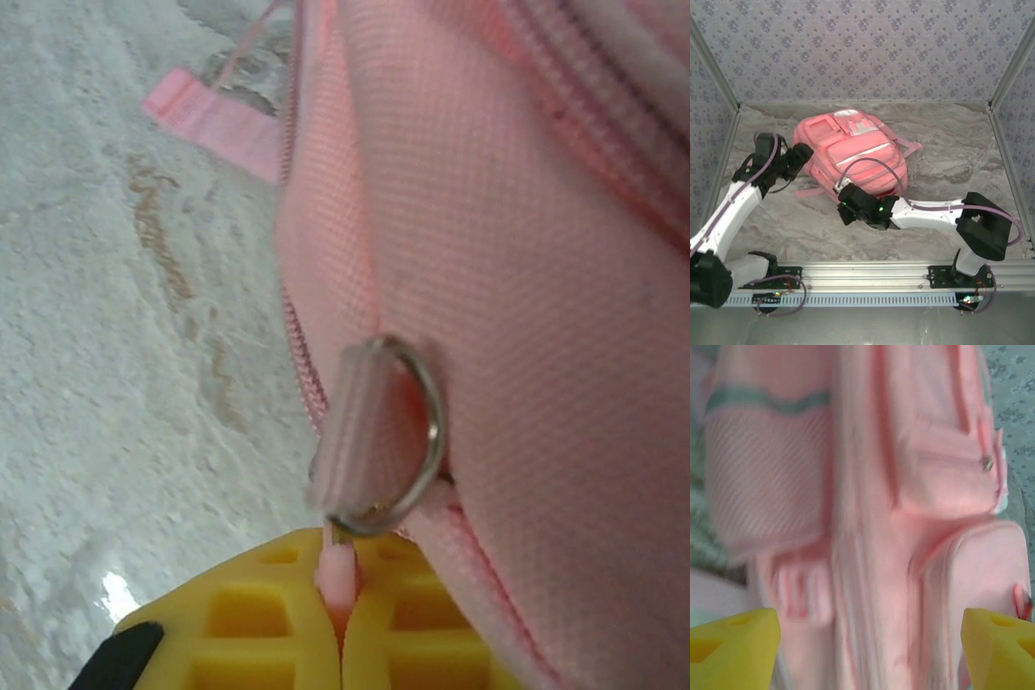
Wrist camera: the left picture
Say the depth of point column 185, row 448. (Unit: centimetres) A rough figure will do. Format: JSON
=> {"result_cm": 19}
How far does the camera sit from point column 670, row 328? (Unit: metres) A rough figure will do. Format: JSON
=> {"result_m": 0.06}
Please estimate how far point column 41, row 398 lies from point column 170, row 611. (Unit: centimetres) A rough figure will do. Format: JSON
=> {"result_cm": 16}
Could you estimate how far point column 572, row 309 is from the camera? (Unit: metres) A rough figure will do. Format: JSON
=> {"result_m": 0.06}
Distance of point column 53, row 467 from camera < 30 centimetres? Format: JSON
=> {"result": true}
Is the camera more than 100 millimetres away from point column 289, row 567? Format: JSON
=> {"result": false}
